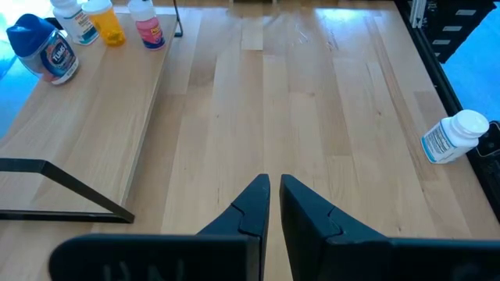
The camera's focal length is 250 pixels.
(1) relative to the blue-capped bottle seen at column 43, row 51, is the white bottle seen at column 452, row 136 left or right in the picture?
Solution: Right.
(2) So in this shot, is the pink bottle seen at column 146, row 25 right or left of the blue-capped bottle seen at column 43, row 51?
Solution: Right.
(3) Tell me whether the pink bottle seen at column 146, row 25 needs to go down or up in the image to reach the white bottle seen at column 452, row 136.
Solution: Down.
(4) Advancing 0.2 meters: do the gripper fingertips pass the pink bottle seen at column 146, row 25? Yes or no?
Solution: No.
